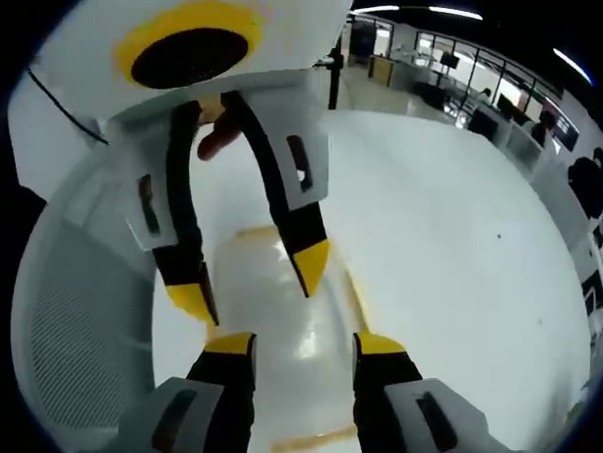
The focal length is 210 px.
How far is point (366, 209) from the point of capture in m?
0.30

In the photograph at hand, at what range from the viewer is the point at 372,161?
383mm

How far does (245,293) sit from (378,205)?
0.23 metres

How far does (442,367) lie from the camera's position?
159 mm

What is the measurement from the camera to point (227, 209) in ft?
0.97

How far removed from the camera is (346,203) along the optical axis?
0.31 meters

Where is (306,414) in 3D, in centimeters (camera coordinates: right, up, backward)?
(0.4, -18.1, -14.1)

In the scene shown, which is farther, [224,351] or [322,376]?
[322,376]

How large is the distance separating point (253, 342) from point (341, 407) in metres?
0.15

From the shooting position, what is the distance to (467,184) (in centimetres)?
37.1

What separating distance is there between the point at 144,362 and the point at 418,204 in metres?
0.48

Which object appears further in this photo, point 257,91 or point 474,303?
point 474,303

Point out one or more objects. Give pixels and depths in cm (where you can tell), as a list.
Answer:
- yellow latch (314,441)
- chair (73,328)
- container (299,308): 21.2 cm

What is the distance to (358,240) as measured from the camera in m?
0.27

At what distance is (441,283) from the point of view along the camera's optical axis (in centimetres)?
22.8

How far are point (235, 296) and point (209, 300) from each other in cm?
11.8

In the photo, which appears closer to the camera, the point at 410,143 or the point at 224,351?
the point at 224,351

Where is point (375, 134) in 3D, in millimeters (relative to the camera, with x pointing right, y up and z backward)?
(182, 231, -462)
